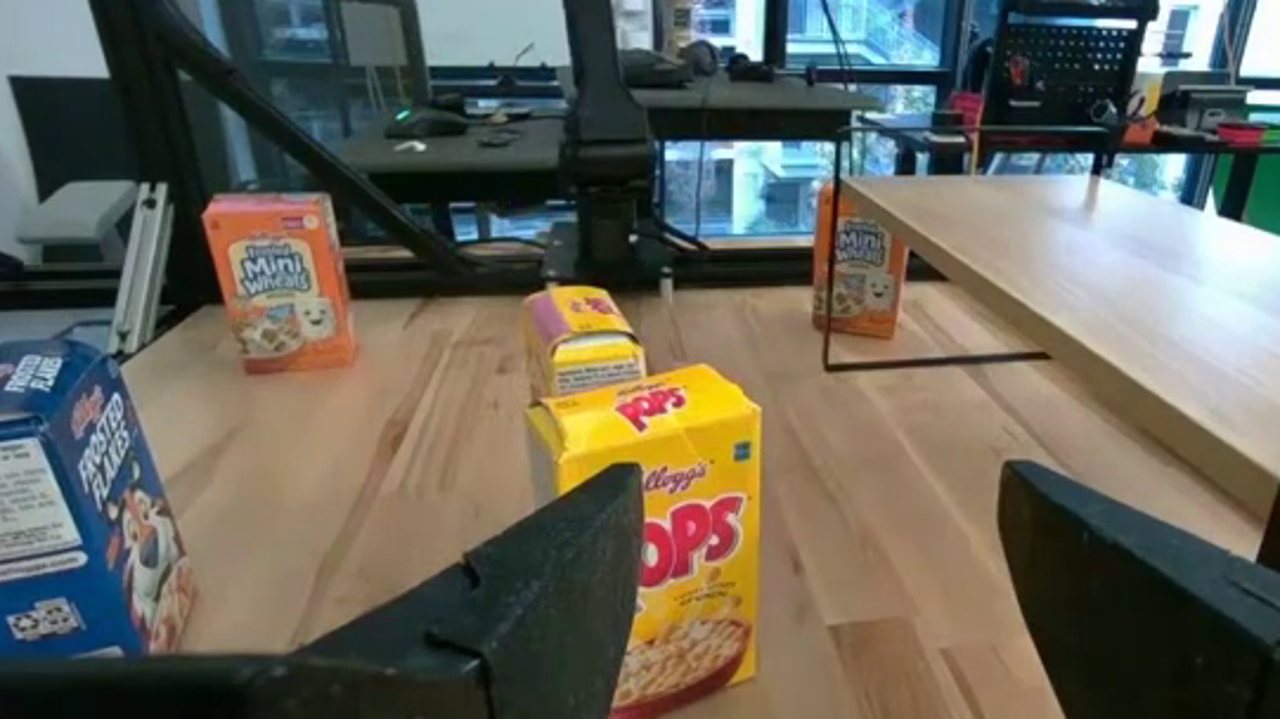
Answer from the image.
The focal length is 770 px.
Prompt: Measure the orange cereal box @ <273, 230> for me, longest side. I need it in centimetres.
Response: Approx. 12.7 centimetres

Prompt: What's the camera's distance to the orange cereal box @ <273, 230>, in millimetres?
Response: Approx. 521 millimetres

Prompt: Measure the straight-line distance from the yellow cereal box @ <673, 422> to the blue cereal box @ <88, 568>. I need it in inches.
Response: Approx. 8.3 inches

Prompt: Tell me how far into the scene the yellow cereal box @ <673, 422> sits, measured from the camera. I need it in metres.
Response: Approx. 0.253 metres

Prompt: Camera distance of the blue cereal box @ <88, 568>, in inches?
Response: Approx. 10.3 inches

